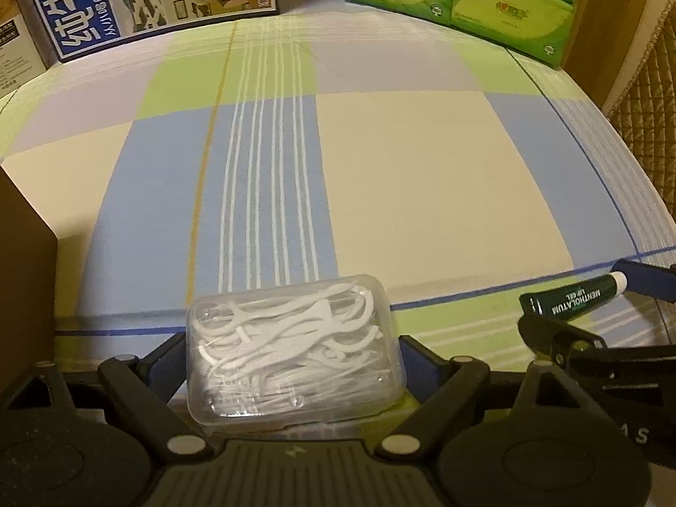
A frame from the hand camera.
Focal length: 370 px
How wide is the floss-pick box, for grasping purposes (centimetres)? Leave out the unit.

5.6

